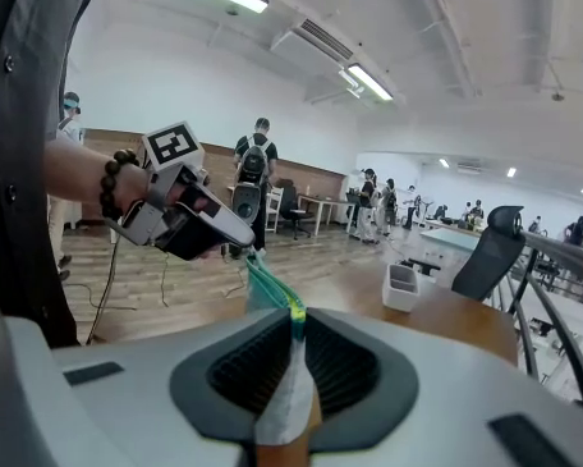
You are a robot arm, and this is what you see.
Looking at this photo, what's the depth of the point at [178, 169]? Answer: 19.5cm from the camera.
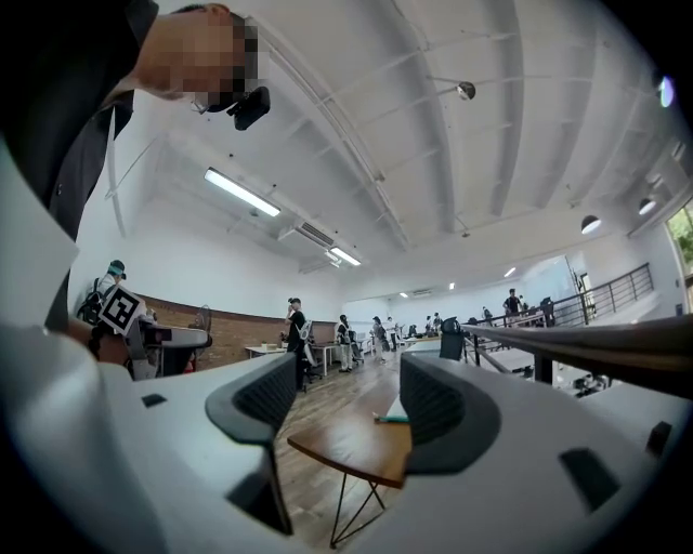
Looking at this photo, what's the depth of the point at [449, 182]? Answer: 251.4cm from the camera.
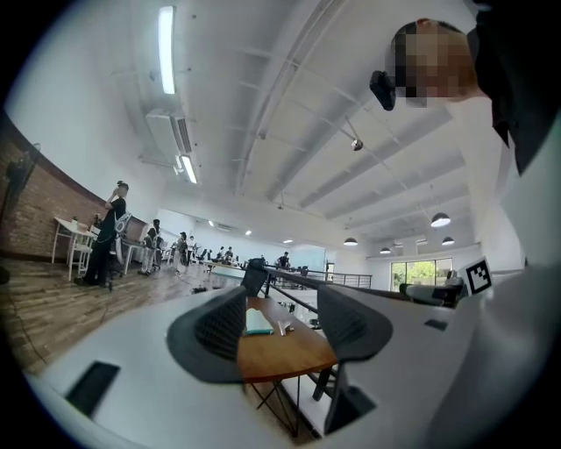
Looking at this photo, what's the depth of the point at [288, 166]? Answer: 340.7cm from the camera.
